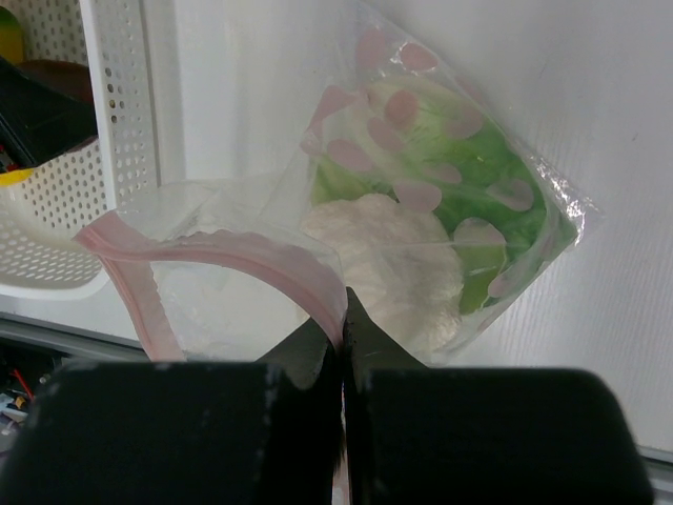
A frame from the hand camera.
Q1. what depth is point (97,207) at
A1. 431 mm.

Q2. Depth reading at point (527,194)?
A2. 325 mm.

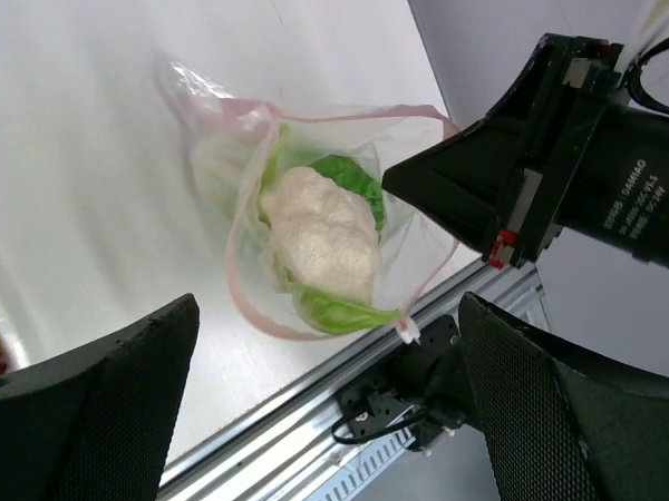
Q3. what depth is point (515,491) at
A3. 105 mm.

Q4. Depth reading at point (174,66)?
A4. 424 mm.

